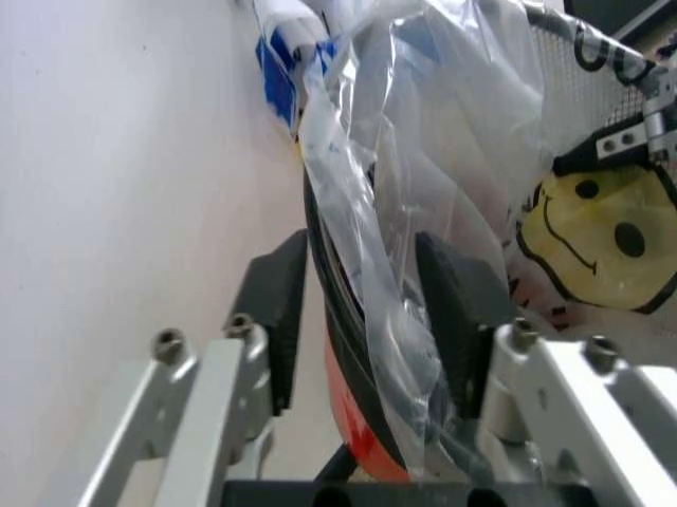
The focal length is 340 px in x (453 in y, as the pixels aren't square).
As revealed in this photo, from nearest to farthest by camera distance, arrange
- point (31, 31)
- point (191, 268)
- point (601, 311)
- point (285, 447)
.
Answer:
point (601, 311), point (31, 31), point (191, 268), point (285, 447)

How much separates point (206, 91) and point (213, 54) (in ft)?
0.10

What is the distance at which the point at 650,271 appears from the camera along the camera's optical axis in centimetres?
20.3

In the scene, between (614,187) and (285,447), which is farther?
(285,447)

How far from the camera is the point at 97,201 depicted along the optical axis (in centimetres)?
35.0

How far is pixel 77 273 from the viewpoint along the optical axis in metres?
0.35

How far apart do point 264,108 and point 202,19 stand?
9.3 centimetres

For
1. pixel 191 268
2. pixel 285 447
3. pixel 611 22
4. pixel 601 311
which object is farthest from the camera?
pixel 611 22

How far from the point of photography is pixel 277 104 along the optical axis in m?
0.39

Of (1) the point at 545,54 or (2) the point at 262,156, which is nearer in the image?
(1) the point at 545,54

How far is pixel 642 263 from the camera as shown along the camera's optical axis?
206 mm

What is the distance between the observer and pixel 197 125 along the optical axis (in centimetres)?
37.9

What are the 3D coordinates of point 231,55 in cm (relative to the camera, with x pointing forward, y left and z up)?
(38.2, 11.8, 16.9)

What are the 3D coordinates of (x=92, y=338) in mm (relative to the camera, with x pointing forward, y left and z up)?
(372, 267, -67)

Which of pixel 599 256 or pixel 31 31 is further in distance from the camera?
pixel 31 31

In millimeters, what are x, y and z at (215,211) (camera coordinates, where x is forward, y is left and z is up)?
(407, 144, 40)

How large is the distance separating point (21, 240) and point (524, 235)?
0.45 meters

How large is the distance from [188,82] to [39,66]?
0.414 ft

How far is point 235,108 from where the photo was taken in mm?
395

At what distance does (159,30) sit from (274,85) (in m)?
0.12

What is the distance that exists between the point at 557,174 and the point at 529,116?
4.2 centimetres

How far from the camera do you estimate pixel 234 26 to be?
378mm

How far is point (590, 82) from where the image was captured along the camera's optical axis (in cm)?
22.2
